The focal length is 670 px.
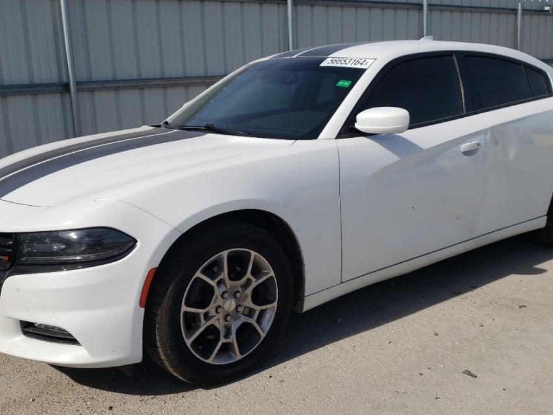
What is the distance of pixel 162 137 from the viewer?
401 centimetres

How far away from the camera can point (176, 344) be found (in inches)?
122

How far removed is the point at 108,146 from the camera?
385 centimetres

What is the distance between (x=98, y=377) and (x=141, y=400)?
1.23 ft

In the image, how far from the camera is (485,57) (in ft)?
15.3

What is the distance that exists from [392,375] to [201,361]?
953 mm

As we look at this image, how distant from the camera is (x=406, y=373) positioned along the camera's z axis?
3.36 metres

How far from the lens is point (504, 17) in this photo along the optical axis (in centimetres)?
1283

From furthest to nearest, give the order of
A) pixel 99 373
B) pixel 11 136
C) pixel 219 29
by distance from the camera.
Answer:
1. pixel 219 29
2. pixel 11 136
3. pixel 99 373

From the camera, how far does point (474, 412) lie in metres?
2.98

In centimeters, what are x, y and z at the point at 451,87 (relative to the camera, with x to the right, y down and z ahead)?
(115, -79, 437)

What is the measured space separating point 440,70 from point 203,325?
7.68 feet

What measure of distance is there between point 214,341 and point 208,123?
1.51 meters

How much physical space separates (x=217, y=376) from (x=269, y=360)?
38cm

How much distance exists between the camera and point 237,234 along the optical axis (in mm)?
3218

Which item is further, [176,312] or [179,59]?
[179,59]

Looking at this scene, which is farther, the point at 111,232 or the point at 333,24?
the point at 333,24

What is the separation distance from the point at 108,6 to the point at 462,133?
5.13m

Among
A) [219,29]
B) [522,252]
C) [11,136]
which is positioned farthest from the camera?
[219,29]

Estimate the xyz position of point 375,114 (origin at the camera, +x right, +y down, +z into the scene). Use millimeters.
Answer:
(535, -501, 3610)

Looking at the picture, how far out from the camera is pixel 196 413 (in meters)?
3.08

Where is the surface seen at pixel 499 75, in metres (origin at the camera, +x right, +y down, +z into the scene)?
(1.59, -0.94, 4.72)

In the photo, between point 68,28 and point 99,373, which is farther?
point 68,28
